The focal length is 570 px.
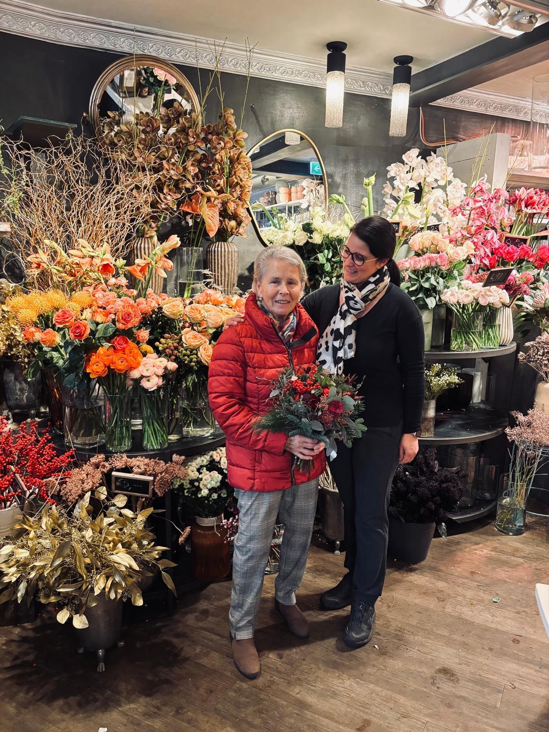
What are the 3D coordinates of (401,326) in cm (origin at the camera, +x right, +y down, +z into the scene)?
(46, -14, 208)

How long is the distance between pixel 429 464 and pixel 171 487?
136cm

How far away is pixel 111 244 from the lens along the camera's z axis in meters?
2.91

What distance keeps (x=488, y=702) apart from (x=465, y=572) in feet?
2.86

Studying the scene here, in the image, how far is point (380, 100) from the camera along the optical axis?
4289 mm

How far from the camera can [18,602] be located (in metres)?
2.22

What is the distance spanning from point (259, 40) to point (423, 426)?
2557mm

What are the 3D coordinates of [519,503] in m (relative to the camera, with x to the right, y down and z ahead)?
(1.40, 0.78, 3.24)

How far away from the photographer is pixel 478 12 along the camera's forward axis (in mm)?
2635

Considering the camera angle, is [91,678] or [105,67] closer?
[91,678]

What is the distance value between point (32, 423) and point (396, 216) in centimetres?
221

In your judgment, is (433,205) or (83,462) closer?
(83,462)

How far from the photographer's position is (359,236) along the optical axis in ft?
6.60

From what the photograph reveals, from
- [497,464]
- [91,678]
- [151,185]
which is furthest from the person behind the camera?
[497,464]

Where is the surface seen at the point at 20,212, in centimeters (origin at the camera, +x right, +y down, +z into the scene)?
(-124, -75, 278)

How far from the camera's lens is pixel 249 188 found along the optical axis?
11.4ft

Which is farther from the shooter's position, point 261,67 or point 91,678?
point 261,67

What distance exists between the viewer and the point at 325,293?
7.42ft

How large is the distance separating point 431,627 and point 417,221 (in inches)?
79.3

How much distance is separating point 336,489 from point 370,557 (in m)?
0.75

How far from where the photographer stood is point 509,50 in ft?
10.7

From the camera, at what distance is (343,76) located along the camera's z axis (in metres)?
3.63

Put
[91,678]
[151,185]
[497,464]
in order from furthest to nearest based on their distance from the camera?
[497,464] → [151,185] → [91,678]
